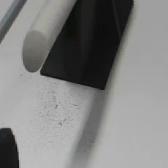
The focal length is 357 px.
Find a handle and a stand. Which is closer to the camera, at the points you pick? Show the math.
Handle: at (57, 9), depth ≈ 27.5 cm
Stand: at (94, 28), depth ≈ 41.4 cm
Depths: 27.5 < 41.4
Answer: handle
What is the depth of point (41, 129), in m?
0.377
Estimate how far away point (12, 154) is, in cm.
11.3
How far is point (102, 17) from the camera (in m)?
0.431
